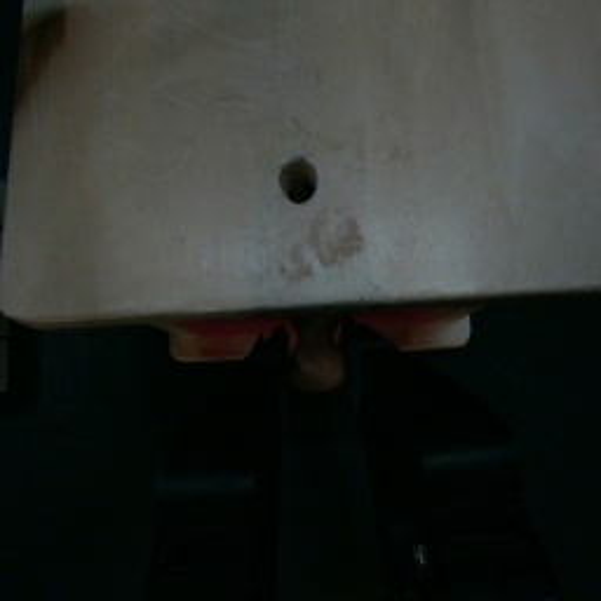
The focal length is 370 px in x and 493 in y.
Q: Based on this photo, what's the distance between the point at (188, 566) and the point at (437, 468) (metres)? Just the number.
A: 0.05
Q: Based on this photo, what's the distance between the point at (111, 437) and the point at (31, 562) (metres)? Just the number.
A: 0.05
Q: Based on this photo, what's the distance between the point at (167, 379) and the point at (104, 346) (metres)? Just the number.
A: 0.03
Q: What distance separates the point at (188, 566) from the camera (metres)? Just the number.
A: 0.07
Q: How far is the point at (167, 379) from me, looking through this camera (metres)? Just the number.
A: 0.17
